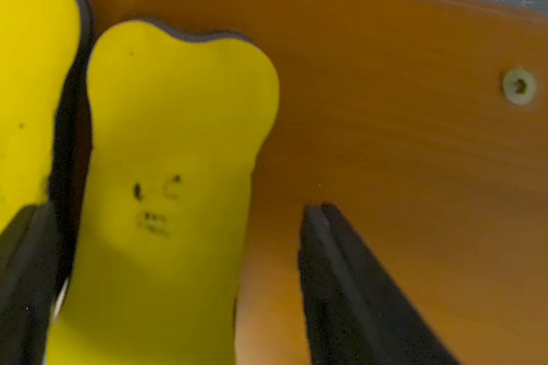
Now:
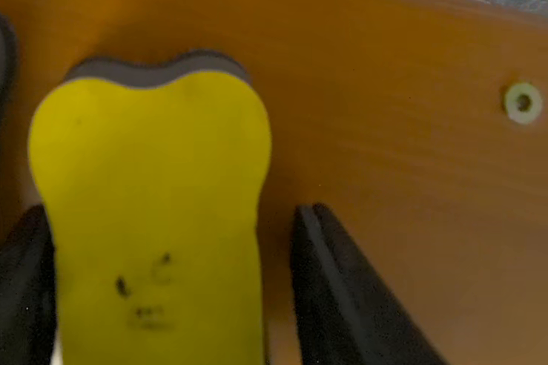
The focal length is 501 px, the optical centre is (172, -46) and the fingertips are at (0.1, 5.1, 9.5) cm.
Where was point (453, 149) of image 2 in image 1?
[456, 125]
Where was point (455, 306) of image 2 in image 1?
[454, 262]
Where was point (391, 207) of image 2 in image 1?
[395, 173]
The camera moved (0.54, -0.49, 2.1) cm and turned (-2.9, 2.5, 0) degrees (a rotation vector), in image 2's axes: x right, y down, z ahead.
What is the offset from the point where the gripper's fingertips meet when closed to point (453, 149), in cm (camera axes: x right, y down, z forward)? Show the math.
In image 1: (456, 125)
Lens distortion: small
With the camera's turn undone = (456, 125) rotated by (2.9, -2.5, 0) degrees = (424, 94)
Parallax in y = 94 - 149 = -55 px
Pixels from centre = 94 - (-46) = 140 px
Depth = (focal length × move down - pixels from centre × move ahead) / parallax = (501 × (-0.49) - 140 × 2.1) / (-55) = (-245.49 - 294) / (-55) = -539.49 / (-55) = 9.8 cm
Right of the camera ≈ 5.5 cm
Down from the camera ≈ 3.6 cm
From the fingertips = (right, down, depth) - fingertips = (5.5, 3.6, 9.8) - (0.1, 5.1, 9.5) = (5.4, -1.5, 0.3) cm
Between the fingers? no
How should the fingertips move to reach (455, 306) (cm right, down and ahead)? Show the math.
In image 1: (454, 262)
Lens distortion: small
With the camera's turn undone = (454, 262) rotated by (2.9, -2.5, 0) degrees = (418, 222)
Parallax in y = 222 - 306 = -84 px
Pixels from centre = 222 - (-46) = 268 px
Depth = (focal length × move down - pixels from centre × move ahead) / parallax = (501 × (-0.49) - 268 × 2.1) / (-84) = (-245.49 - 562.8) / (-84) = -808.29 / (-84) = 9.6 cm
Right of the camera ≈ 5.5 cm
Down from the camera ≈ 6.3 cm
From the fingertips = (right, down, depth) - fingertips = (5.5, 6.3, 9.6) - (0.1, 5.1, 9.5) = (5.4, 1.2, 0.1) cm
Between the fingers? no
